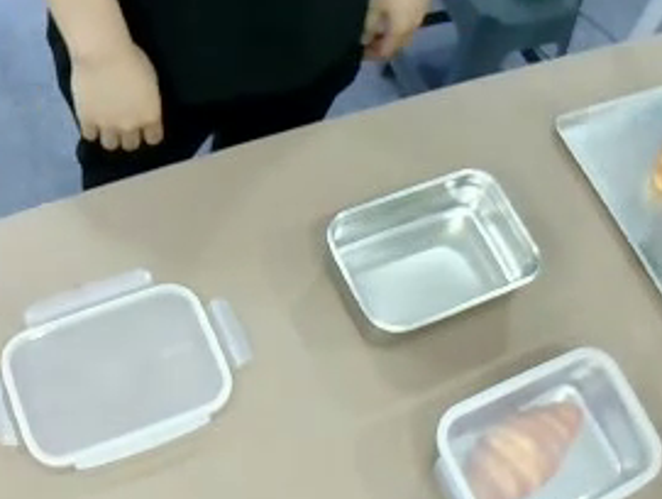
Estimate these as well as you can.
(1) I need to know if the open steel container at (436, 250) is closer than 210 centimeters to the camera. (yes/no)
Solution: yes
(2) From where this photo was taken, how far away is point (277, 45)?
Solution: Estimated at 86.4 centimeters.
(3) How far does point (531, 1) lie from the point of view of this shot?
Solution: 174.0 centimeters or so.
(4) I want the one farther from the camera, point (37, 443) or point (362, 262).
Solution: Point (362, 262) is further.
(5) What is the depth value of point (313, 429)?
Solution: It's about 76.0 centimeters away.
